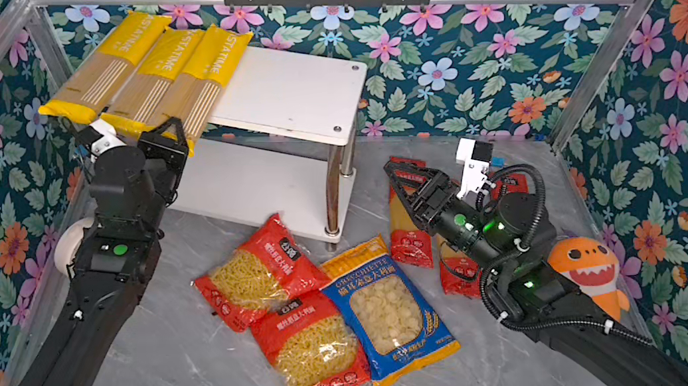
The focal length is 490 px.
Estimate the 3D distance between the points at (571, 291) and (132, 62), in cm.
75.8
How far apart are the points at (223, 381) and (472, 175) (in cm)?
56.0
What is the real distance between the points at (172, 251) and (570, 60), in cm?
97.2
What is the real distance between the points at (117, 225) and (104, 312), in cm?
11.0
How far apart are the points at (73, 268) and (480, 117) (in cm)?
100.9
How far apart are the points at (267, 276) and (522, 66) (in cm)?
74.3
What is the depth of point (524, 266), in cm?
57.4
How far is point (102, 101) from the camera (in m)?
0.789
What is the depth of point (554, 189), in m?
1.114
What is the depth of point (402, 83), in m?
1.140
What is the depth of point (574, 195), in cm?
118.4
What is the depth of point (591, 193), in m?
1.141
